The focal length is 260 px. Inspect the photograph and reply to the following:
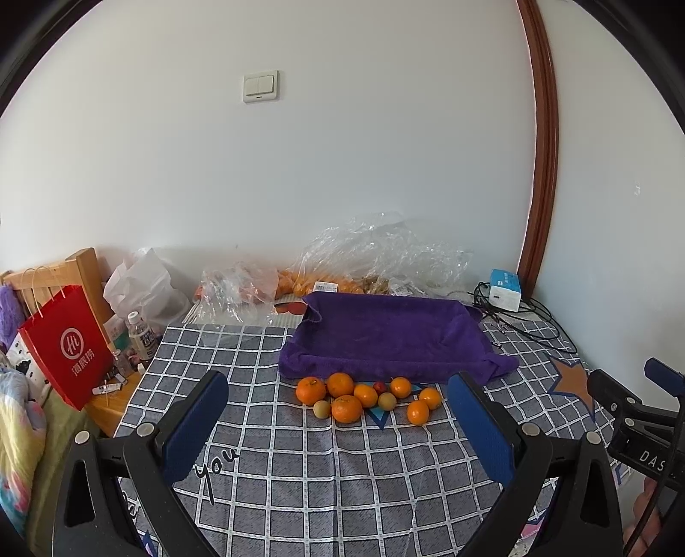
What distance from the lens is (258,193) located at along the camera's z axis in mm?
597

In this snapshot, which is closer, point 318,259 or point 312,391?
point 312,391

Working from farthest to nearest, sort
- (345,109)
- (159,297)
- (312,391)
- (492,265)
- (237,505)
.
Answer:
1. (492,265)
2. (159,297)
3. (345,109)
4. (312,391)
5. (237,505)

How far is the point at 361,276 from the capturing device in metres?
0.64

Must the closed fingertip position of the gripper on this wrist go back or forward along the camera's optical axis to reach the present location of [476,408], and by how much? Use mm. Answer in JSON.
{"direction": "back", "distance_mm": 50}

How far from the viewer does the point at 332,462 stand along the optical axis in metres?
0.27

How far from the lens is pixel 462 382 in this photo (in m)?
0.10

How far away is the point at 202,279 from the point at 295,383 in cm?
33.5

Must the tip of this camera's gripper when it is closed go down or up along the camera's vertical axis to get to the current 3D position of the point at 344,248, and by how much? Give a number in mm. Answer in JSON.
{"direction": "up", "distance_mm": 153}

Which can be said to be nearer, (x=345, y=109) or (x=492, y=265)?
(x=345, y=109)

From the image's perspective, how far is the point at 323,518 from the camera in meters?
0.21

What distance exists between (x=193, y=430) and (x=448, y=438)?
333 mm

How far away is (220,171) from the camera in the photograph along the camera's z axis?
0.56m

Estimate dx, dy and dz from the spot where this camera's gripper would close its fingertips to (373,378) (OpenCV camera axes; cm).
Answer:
(5.5, 8.9, 26.0)

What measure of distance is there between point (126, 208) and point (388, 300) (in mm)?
801

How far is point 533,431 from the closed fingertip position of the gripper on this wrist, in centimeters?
9.6

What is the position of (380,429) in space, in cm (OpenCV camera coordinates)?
(5.6, 17.5, 31.8)

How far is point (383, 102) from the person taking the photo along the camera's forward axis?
49.6 centimetres

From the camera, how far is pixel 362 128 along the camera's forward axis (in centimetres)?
53.1

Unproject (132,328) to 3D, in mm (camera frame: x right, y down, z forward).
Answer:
(-470, 70, 462)

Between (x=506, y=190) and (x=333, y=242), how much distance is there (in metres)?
0.53

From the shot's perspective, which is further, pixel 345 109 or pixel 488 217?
pixel 488 217

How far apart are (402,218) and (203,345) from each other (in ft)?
1.79

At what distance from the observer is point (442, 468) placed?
0.837 ft

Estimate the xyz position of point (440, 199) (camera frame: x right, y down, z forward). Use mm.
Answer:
(266, -256, 616)

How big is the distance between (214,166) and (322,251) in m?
0.36

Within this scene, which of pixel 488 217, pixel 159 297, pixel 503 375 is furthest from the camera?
pixel 488 217
